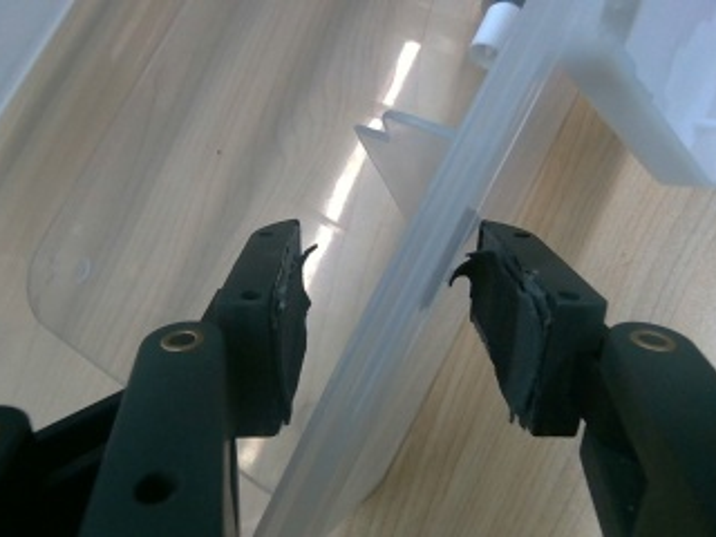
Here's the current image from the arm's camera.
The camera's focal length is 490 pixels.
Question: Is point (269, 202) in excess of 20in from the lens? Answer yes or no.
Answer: No.

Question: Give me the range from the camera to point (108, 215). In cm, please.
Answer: Estimated at 20.5cm.

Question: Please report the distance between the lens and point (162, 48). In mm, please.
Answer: Estimated at 219mm.

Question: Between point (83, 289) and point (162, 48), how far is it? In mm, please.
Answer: It comes to 114mm.

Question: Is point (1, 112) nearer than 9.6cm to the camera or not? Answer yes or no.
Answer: No.

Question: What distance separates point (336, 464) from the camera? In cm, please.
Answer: The depth is 8.7cm.

